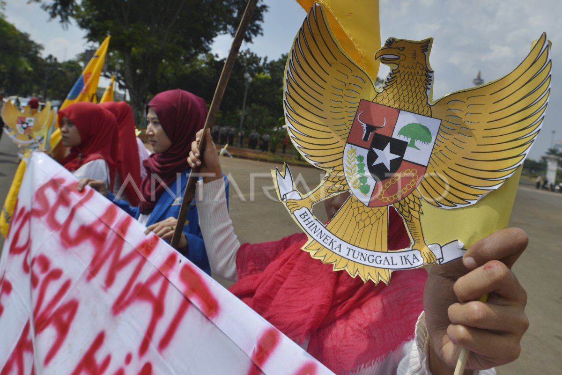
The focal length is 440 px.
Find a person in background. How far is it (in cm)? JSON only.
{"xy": [169, 172], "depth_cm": 146.1}
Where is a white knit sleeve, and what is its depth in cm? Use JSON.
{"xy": [217, 229], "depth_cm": 108.4}
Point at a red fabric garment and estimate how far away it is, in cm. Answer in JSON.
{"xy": [181, 136], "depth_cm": 152.3}
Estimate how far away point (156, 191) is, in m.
1.43
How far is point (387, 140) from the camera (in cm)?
70.5
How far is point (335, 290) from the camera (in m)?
0.88
